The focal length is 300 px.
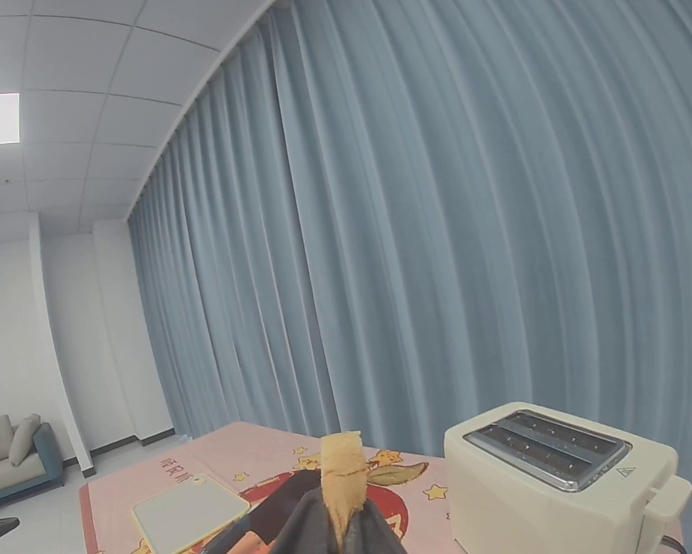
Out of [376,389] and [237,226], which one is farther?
[237,226]

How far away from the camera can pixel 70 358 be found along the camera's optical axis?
105.59 inches

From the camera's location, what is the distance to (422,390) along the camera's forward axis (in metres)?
1.031

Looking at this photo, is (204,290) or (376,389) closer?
(376,389)

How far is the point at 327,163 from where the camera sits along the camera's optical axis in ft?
4.089

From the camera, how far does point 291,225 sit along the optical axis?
139.6 centimetres

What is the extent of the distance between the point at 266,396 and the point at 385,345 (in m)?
0.936

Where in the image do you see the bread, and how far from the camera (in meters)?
(341, 476), 0.071 meters

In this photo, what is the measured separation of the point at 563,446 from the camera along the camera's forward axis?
8.24 inches

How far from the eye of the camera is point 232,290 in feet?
6.026

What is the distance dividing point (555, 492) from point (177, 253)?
108.51 inches

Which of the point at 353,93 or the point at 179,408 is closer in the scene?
the point at 353,93

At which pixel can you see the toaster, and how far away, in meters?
[565, 510], 0.141 meters

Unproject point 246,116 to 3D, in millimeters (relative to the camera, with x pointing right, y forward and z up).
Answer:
(-551, 1611, 926)

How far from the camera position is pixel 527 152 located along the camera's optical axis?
0.812 meters

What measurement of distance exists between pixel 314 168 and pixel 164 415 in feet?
11.488

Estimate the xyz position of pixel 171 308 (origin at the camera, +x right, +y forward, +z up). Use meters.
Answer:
(-1.641, 2.596, -0.240)

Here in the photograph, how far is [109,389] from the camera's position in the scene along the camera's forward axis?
2.896m

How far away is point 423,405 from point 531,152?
91.9 centimetres
